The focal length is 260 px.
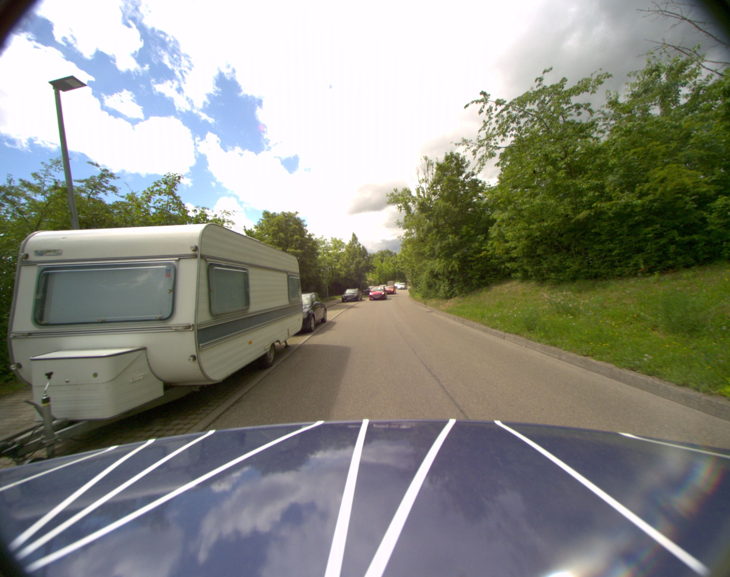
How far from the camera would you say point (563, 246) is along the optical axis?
30.3 feet

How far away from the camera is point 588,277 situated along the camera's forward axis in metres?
8.20

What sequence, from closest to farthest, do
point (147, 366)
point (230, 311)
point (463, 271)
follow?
point (147, 366) → point (230, 311) → point (463, 271)

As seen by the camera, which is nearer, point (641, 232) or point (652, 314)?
point (652, 314)

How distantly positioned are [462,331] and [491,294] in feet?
15.5

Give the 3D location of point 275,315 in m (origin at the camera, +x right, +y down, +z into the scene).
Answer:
(-1.89, 0.50, 5.33)

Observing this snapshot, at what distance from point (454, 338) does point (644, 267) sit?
529 cm

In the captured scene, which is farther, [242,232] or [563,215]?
[242,232]

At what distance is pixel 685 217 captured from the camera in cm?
623

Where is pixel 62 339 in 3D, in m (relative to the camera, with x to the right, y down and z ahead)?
(-3.42, 0.54, 2.89)

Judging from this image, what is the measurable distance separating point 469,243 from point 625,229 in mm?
8070

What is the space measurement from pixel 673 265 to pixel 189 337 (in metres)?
10.6

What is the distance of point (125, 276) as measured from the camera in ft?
9.35

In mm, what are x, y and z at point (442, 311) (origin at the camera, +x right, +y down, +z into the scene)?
(4291, 1101, 14372)

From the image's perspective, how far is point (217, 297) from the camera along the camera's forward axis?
3.47 meters

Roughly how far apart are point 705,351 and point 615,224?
15.9 feet

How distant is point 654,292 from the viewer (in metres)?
6.11

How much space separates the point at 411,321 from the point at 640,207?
8.55 meters

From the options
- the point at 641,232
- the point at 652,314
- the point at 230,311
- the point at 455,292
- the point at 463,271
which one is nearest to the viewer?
the point at 230,311

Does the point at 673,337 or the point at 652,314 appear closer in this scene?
the point at 673,337

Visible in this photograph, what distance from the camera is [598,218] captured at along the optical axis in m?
8.34

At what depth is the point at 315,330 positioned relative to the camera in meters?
10.6

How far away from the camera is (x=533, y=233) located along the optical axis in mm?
8568
